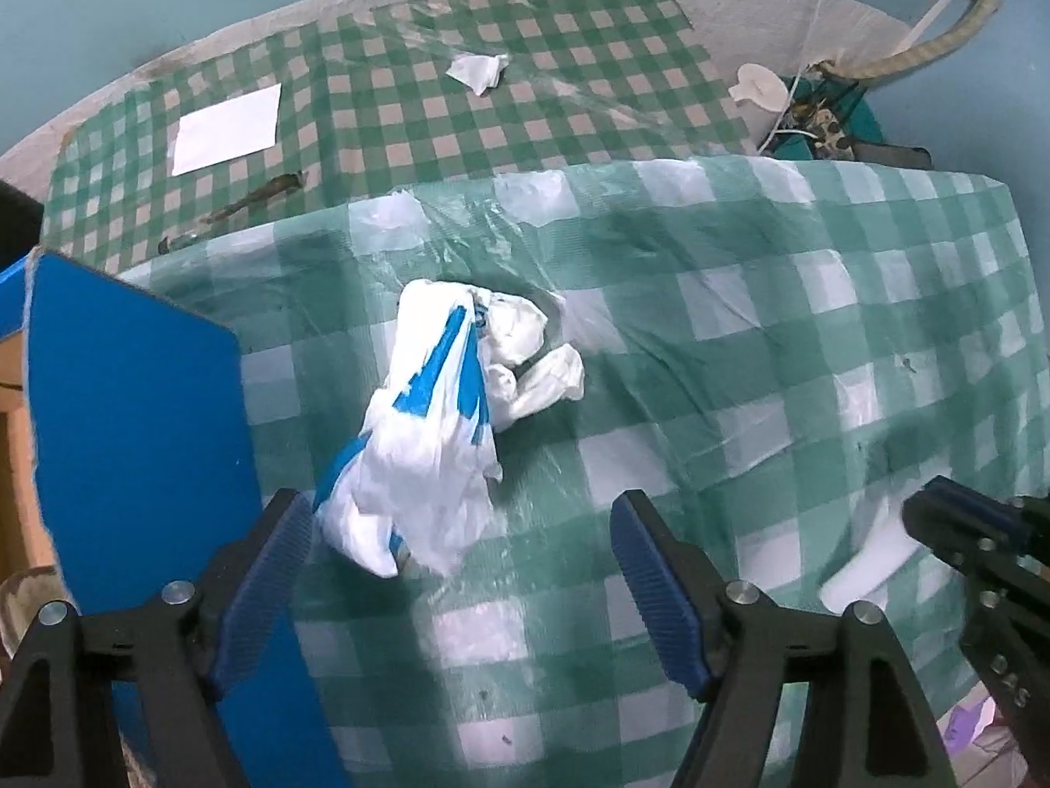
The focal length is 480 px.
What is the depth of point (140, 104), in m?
0.61
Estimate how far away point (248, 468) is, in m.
0.18
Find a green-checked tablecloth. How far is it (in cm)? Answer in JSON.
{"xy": [772, 349], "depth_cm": 17.8}
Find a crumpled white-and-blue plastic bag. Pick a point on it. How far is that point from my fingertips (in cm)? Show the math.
Where the fingertips would meet: pixel (457, 490), depth ≈ 13.1 cm
Crumpled white-and-blue plastic bag: pixel (430, 434), depth ≈ 13.3 cm
Forward = object depth - fingertip depth = 13.3 - 13.1 = 0.2 cm
Right of the fingertips ≈ -0.7 cm
Down from the fingertips ≈ -1.6 cm
Distance = √(forward² + right² + down²) = √(0.2² + (-0.7)² + (-1.6)²) = 1.8 cm
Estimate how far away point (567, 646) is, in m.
0.17
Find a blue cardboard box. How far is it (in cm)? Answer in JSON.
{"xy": [150, 427], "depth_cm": 11.9}
